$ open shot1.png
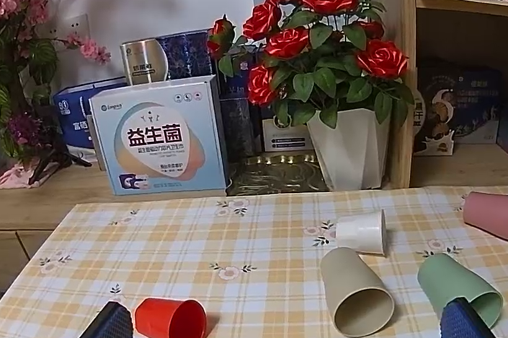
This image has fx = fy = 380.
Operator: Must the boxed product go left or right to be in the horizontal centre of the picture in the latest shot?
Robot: right
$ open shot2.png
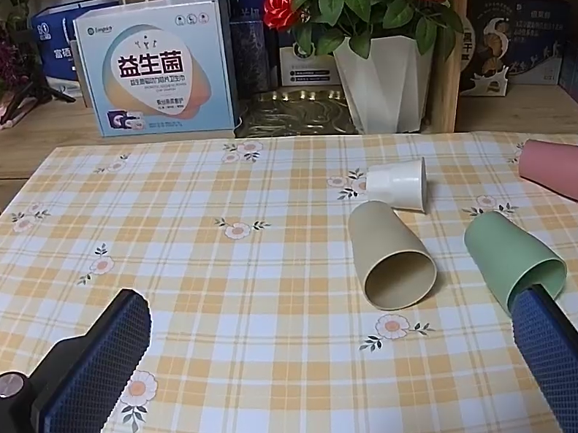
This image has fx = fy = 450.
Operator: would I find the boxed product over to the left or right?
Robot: left
